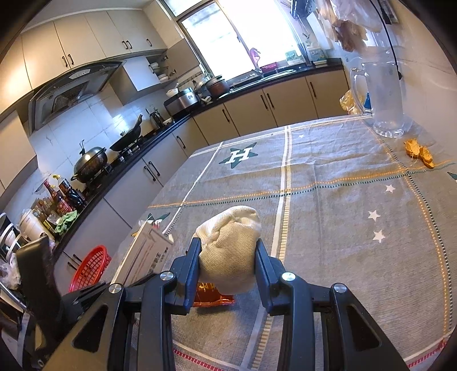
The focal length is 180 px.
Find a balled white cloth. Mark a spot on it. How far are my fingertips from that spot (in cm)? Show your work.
Where the fingertips would meet: pixel (226, 245), depth ≈ 12.9 cm
Balled white cloth: pixel (230, 251), depth ≈ 10.3 cm
Forward = object depth - fingertip depth = 10.3 - 12.9 = -2.6 cm
Right of the fingertips ≈ 0.2 cm
Down from the fingertips ≈ -0.3 cm
Straight-line distance = √(forward² + right² + down²) = √((-2.6)² + 0.2² + (-0.3)²) = 2.6 cm
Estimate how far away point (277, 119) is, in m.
1.313
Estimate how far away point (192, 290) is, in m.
0.078
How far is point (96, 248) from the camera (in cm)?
39.5
